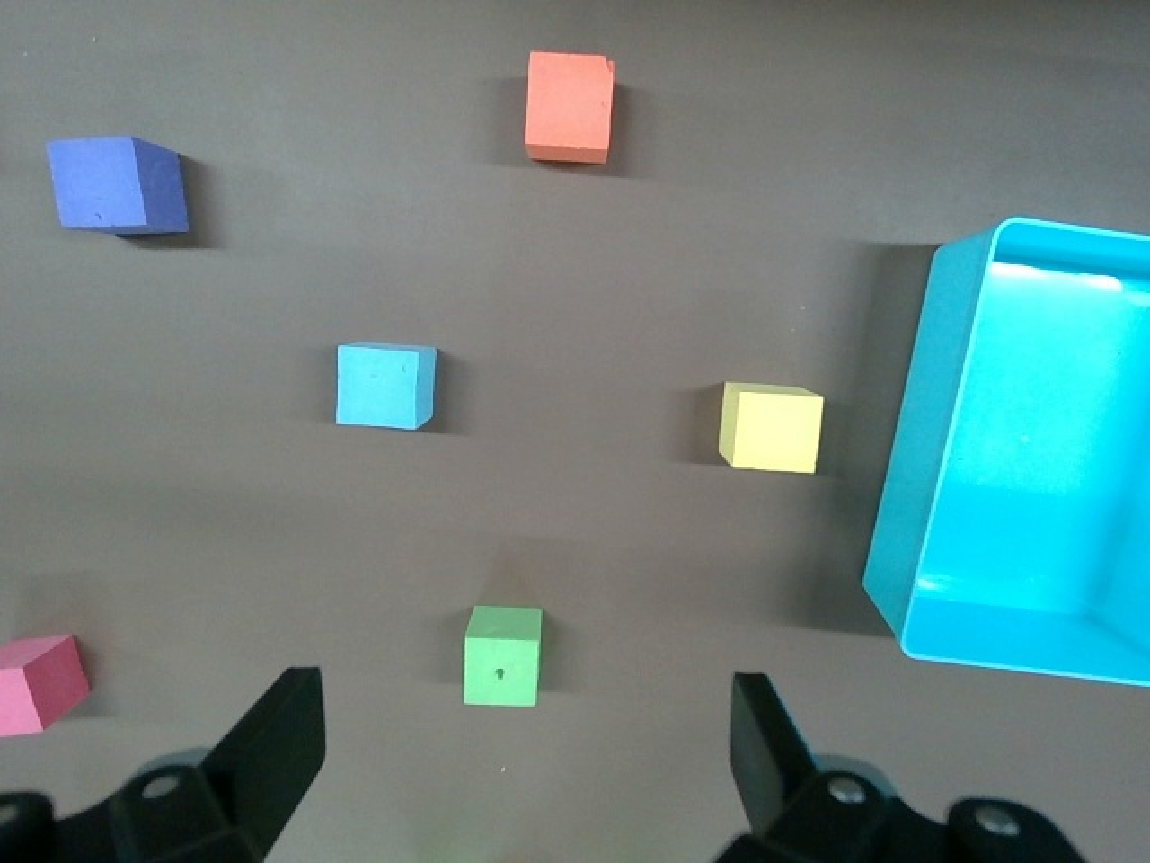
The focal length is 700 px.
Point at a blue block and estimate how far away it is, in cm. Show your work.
Position in the image: (117, 184)
Edges: (115, 137), (119, 234)
Span in the image = sqrt((119 - 115)**2 + (234 - 137)**2) = 97 px
Real span ~ 6.7 cm
Distance = focal length * real span / span in the image = 700 * 6.7 / 97 = 48.4 cm
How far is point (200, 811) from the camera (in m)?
0.101
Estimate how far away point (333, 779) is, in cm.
65.4
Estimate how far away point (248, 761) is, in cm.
11.6
